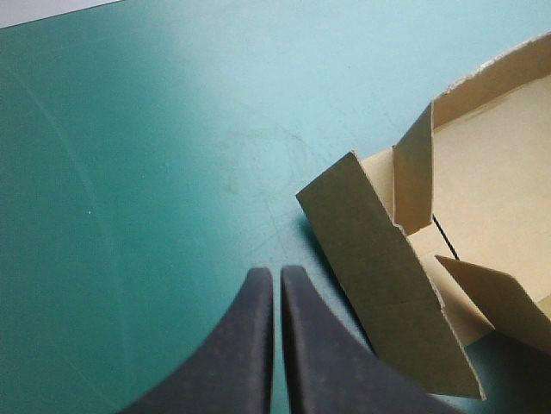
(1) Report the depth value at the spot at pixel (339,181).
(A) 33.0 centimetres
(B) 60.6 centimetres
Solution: (A)
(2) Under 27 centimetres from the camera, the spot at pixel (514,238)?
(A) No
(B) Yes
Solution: (A)
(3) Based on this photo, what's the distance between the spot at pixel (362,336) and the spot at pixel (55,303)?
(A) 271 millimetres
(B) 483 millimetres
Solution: (A)
